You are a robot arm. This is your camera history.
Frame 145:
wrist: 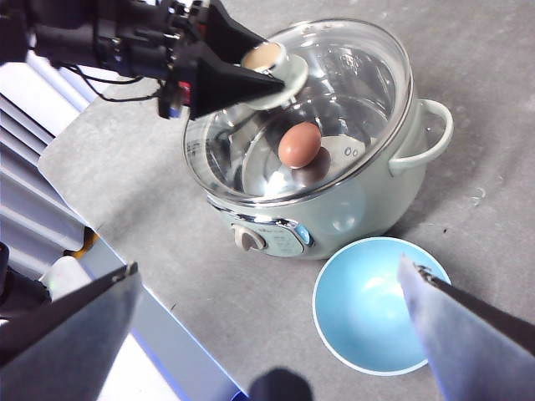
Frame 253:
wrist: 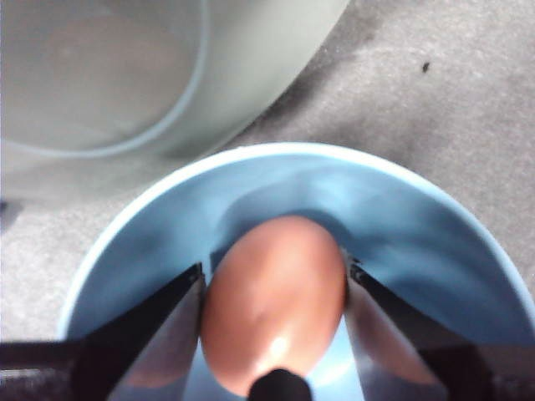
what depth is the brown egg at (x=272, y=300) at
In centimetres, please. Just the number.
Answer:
10.5
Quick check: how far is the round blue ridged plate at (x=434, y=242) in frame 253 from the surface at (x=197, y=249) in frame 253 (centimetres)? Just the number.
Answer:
7.4
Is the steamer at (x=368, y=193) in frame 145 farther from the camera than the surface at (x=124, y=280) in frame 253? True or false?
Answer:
True
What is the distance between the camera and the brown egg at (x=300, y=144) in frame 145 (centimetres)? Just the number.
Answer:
41.7
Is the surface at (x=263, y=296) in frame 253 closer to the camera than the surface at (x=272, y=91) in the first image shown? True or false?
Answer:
True
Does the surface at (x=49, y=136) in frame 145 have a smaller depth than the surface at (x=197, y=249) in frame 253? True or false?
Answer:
False
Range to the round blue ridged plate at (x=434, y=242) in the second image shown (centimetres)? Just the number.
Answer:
10.6
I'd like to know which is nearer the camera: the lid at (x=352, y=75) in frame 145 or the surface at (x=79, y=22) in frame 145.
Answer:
surface at (x=79, y=22) in frame 145
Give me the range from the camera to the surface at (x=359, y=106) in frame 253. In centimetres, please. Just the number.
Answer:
14.5
